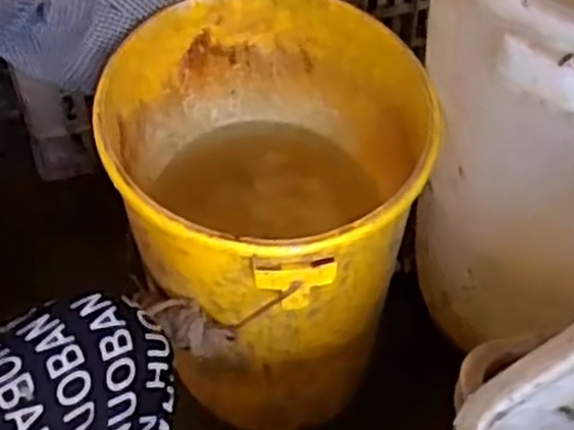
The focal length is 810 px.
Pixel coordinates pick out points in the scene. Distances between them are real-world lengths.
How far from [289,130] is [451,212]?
0.226m

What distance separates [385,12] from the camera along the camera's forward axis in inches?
41.26

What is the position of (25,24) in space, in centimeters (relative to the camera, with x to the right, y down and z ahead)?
(-26.1, -19.0, 79.5)

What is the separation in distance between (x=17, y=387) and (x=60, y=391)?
2.4cm

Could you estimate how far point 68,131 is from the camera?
1.035 metres

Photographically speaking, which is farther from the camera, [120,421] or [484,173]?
[484,173]

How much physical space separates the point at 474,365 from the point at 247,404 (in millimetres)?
288

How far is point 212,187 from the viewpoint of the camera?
2.938ft

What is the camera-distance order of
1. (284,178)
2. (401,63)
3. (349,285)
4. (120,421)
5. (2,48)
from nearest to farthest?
(120,421), (349,285), (401,63), (2,48), (284,178)

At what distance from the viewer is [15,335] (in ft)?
1.618

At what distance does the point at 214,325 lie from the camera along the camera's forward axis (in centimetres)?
67.1

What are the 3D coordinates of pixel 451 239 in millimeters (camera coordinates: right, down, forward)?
(157, 24, 781)

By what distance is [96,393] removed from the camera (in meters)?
0.480

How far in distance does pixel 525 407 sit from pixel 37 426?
0.277 m

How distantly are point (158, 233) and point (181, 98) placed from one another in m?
0.265

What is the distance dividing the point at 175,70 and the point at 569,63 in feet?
1.455

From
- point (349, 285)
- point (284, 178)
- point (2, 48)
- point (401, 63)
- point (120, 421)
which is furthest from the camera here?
point (284, 178)

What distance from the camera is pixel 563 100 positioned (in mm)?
513

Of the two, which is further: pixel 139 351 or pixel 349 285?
pixel 349 285

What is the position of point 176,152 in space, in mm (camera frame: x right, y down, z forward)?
(-121, -69, 887)

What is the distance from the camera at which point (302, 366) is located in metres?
0.736

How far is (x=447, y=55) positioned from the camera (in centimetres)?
66.5

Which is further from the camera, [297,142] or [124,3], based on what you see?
[297,142]
